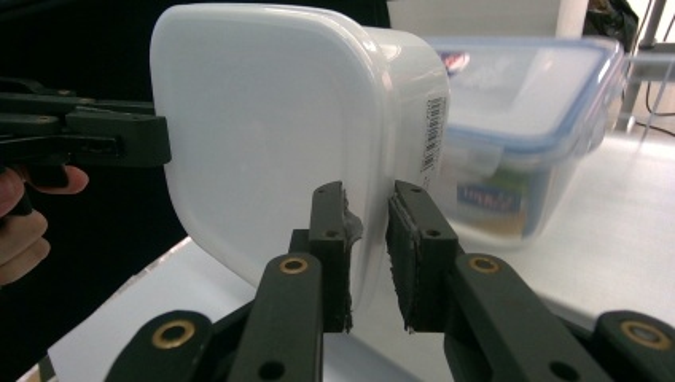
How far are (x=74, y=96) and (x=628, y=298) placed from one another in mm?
289

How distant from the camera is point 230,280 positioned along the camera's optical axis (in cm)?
48.1

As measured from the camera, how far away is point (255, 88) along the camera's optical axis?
5.02 inches

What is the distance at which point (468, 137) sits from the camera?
14.9 centimetres

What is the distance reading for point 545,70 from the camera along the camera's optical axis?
0.18m

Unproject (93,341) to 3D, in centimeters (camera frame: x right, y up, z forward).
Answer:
(-32.1, -19.9, 45.2)

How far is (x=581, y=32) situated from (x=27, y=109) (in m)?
2.35

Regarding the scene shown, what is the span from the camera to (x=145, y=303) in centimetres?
48.4

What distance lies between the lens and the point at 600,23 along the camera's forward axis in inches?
71.45

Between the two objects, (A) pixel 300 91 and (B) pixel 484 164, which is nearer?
(A) pixel 300 91

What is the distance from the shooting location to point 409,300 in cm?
7.9

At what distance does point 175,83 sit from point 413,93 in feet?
0.38

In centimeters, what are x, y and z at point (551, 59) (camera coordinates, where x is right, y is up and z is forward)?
(11.9, 7.2, 19.0)

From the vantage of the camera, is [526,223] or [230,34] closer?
[230,34]

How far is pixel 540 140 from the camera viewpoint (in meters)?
0.14

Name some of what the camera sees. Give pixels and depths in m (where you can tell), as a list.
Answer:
- clear box (527, 120)
- white container (273, 134): 0.131 m

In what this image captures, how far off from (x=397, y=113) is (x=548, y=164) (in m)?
0.08

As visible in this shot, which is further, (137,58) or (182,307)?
(137,58)
